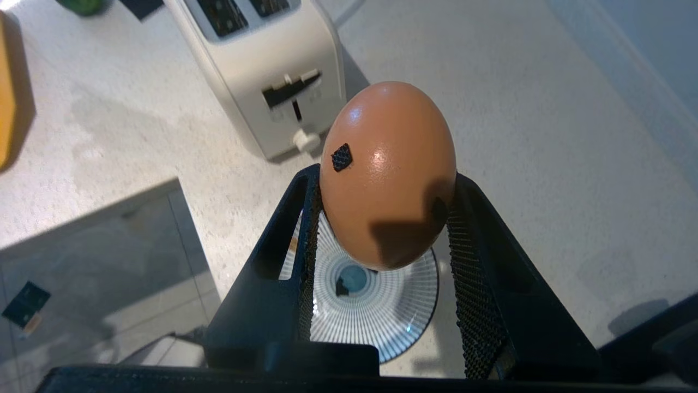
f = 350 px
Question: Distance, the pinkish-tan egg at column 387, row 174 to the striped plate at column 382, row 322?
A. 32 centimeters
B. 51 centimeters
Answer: A

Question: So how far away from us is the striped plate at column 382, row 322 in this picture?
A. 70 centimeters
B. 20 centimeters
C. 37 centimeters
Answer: C

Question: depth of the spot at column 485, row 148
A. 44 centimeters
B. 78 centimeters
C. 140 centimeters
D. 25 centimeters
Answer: A

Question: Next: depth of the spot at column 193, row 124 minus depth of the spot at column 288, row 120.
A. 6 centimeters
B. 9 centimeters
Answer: B

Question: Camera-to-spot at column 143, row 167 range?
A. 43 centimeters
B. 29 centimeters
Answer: A

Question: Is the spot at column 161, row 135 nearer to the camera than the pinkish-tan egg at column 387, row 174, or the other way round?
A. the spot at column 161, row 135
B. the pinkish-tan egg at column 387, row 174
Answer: B

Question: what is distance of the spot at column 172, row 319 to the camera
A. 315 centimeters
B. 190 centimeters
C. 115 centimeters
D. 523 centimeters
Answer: C

